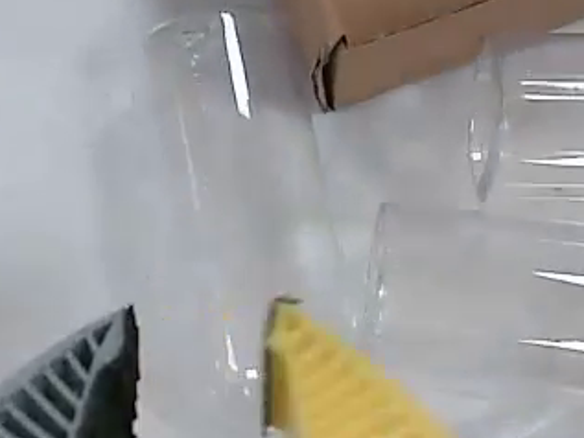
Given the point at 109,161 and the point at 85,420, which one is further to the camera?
the point at 109,161

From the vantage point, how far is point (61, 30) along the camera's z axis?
9.40 inches

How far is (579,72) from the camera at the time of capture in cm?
23.1

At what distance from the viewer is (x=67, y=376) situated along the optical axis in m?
0.113

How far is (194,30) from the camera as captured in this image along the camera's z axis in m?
0.237

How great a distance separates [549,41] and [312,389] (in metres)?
0.154

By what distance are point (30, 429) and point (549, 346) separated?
154 mm

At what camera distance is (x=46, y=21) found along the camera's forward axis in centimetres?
23.9

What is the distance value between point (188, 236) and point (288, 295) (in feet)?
0.103

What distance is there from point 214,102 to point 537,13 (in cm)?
8.7

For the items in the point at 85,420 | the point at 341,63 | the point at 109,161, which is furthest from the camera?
the point at 109,161

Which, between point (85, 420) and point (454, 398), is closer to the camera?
point (85, 420)

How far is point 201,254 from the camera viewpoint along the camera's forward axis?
0.225m

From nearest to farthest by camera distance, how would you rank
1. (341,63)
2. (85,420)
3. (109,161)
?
(85,420) < (341,63) < (109,161)

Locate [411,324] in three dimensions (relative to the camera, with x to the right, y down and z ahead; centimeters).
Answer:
(3.1, 2.7, 22.0)

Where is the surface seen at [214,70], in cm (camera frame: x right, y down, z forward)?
(-2.2, -4.2, 23.5)

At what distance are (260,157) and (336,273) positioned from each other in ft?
0.124

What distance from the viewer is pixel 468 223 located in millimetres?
224

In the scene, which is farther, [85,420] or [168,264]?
[168,264]

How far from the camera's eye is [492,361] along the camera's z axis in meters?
0.218

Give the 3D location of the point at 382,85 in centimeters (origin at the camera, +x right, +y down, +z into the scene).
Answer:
(2.4, -3.6, 22.5)

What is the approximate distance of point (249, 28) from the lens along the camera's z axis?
237 millimetres

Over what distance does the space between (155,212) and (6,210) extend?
0.043 metres
